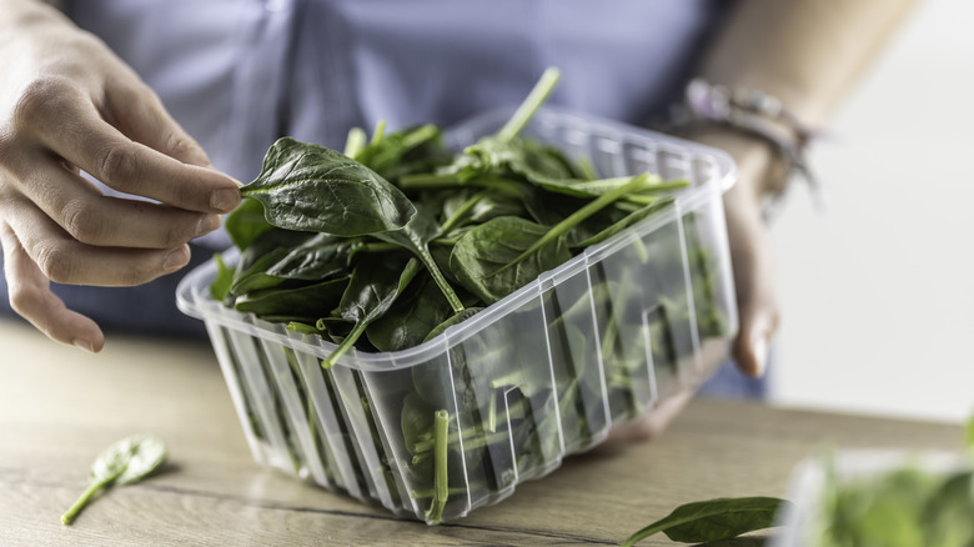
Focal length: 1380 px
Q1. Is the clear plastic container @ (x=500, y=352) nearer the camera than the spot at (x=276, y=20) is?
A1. Yes.

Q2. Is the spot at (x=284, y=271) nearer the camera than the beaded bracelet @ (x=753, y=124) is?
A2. Yes.

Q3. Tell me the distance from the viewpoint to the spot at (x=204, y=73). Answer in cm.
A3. 52.7 cm.

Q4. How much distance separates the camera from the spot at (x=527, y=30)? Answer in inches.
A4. 21.9 in.

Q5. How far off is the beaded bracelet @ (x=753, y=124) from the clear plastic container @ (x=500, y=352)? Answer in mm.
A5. 213 mm.

